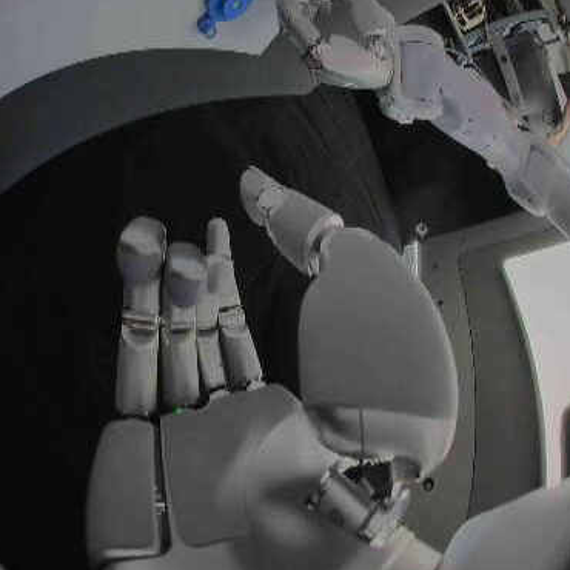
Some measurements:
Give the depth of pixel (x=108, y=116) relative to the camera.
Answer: 7.2 in, roughly.
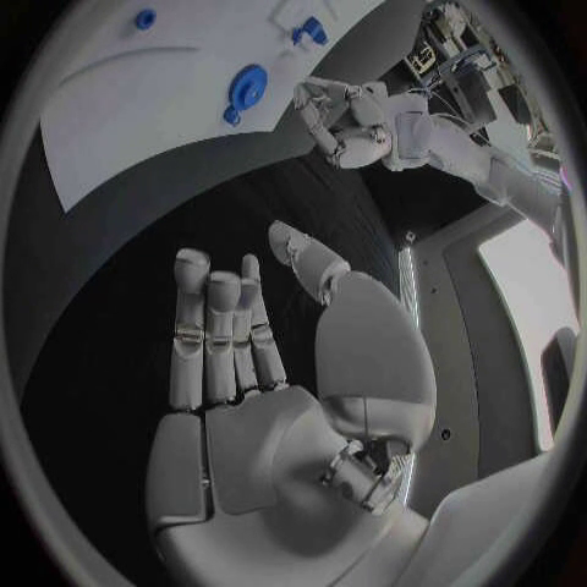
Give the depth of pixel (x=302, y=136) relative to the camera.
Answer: 19.5 in, roughly.
